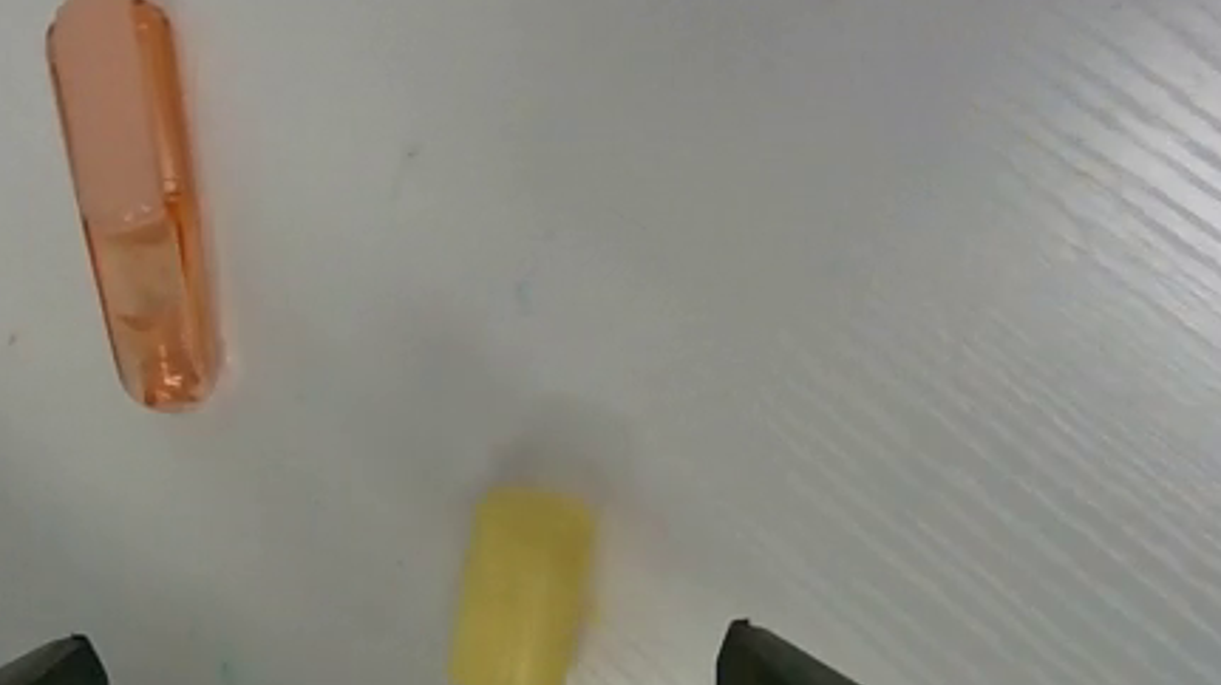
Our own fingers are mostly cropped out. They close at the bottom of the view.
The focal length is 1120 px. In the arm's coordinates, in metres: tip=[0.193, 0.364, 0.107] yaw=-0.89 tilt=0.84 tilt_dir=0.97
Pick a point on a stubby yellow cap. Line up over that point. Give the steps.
Stubby yellow cap: pixel (525, 595)
Going straight down, the gripper lands at: (528, 588)
Offset right in the image ≈ -0.001 m
Offset up in the image ≈ -0.002 m
Image right, in the arm's axes = (cos(yaw), sin(yaw)) = (cos(-0.89), sin(-0.89)) = (0.629, -0.777)
Image up, in the arm's axes = (-sin(yaw), cos(yaw)) = (0.777, 0.629)
Move = offset right × image right + offset up × image up = -0.001 × (0.629, -0.777) + (-0.002) × (0.777, 0.629) = (-0.002, 0.000) m
New position = tip + move = (0.193, 0.364) + (-0.002, 0.000) = (0.191, 0.364) m
Length of the move = √((-0.002)² + 0.000²) = 0.002 m
Lined up before moving (within 0.02 m)? 0.002 < 0.02, so yes
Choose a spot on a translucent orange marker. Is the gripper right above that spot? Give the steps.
Translucent orange marker: pixel (134, 236)
Going straight down, the gripper lands at: (528, 588)
Offset right in the image ≈ -0.083 m
Offset up in the image ≈ 0.070 m
Image right, in the arm's axes = (cos(yaw), sin(yaw)) = (cos(-0.89), sin(-0.89)) = (0.629, -0.777)
Image up, in the arm's axes = (-sin(yaw), cos(yaw)) = (0.777, 0.629)
Move = offset right × image right + offset up × image up = -0.083 × (0.629, -0.777) + 0.070 × (0.777, 0.629) = (0.002, 0.109) m
New position = tip + move = (0.193, 0.364) + (0.002, 0.109) = (0.195, 0.473) m
Length of the move = √(0.002² + 0.109²) = 0.109 m
Lined up (within 0.02 m)? 0.109 ≥ 0.02, so no
